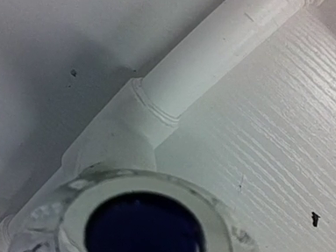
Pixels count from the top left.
Question: Check if the spot at pixel (315, 59) is closer to camera than the spot at pixel (89, 198). (yes/no)
Answer: no

Question: Check if the spot at pixel (307, 210) is closer to camera than the tee fitting at (113, 134). (yes/no)
Answer: no

Question: Check if the spot at pixel (267, 246) is closer to camera than the spot at pixel (288, 107). (yes/no)
Answer: no

